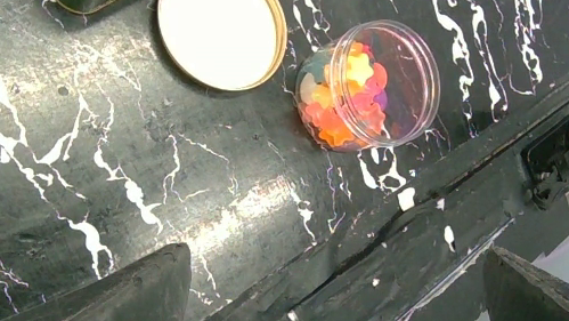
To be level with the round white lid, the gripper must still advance 214 mm.
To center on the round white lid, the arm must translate left.
